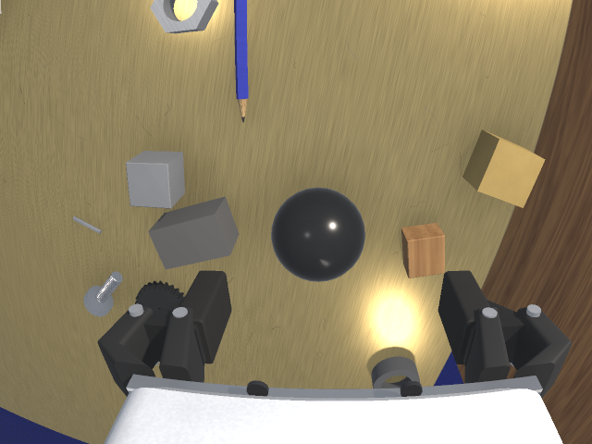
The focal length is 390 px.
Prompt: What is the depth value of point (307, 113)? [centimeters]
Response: 27.4 centimeters.

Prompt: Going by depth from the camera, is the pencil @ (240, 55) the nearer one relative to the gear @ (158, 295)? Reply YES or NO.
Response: YES

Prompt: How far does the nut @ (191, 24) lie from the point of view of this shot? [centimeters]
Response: It's roughly 23.3 centimeters from the lens.

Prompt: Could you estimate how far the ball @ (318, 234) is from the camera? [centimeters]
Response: Around 24.3 centimeters.

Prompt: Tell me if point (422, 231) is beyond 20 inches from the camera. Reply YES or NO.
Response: NO

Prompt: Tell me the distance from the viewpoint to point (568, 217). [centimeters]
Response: About 52.3 centimeters from the camera.

